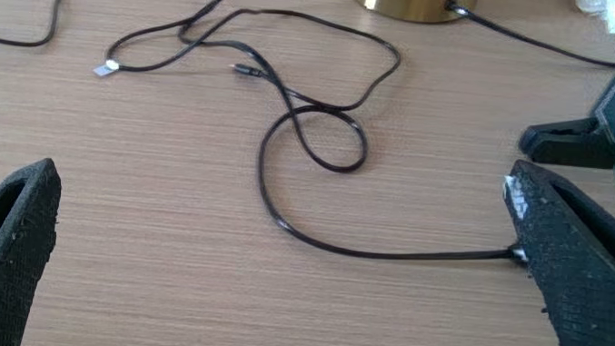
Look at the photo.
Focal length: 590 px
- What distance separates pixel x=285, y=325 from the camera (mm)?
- Roughly 310 mm
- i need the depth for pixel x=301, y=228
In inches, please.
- Roughly 14.0 in
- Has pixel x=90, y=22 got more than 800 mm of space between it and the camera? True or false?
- False
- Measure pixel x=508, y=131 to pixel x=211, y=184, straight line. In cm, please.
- Roughly 22.2 cm
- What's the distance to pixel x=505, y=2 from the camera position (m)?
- Roughly 0.574 m
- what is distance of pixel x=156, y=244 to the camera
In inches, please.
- Roughly 13.0 in
